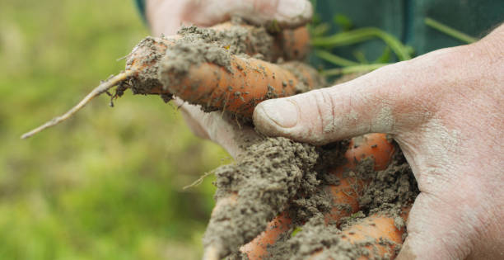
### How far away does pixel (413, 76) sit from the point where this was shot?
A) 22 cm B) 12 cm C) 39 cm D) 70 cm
A

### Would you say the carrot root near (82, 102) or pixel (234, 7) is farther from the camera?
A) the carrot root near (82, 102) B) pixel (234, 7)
B

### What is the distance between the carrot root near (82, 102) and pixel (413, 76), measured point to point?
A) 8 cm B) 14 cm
B

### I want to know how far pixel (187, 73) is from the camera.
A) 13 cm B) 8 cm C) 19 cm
C

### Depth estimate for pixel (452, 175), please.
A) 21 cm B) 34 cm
A

